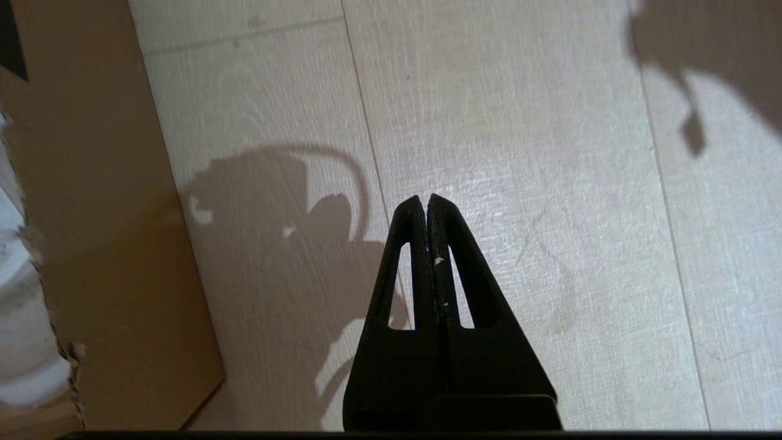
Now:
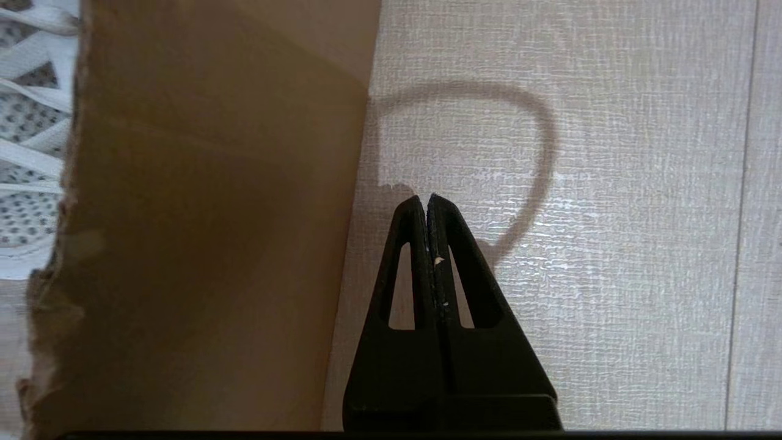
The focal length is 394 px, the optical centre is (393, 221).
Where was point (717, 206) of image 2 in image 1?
[388, 193]
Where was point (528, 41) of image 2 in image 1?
[247, 118]
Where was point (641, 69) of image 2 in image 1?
[320, 121]
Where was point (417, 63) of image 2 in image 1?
[181, 145]
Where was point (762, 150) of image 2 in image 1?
[404, 154]
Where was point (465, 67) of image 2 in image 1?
[212, 142]
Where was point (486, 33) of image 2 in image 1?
[219, 119]
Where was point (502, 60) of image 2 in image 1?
[234, 133]
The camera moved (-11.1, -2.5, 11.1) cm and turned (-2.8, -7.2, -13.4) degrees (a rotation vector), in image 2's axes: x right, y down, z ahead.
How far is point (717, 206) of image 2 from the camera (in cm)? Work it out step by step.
In image 1: (388, 193)
Lens distortion: small
Without the rotation = (388, 193) rotated by (2.8, 7.2, 13.4) degrees = (446, 179)
Shift in x = 446 − 717 = -271 px
Pixels from centre = 446 − 393 = 53 px
Depth = (focal length × move right − pixels from centre × move ahead) ÷ shift = (394 × (-11.1) − 53 × 11.1) ÷ (-271) = (-4373.4 − 588.3) ÷ (-271) = -4961.7 ÷ (-271) = 18.3 cm
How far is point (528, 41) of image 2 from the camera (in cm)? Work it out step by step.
In image 1: (247, 118)
Lens distortion: small
Without the rotation = (247, 118) rotated by (2.8, 7.2, 13.4) degrees = (328, 76)
Shift in x = 328 − 528 = -200 px
Pixels from centre = 328 − 393 = -65 px
Depth = (focal length × move right − pixels from centre × move ahead) ÷ shift = (394 × (-11.1) − (-65) × 11.1) ÷ (-200) = (-4373.4 − (-721.5)) ÷ (-200) = -3651.9 ÷ (-200) = 18.3 cm
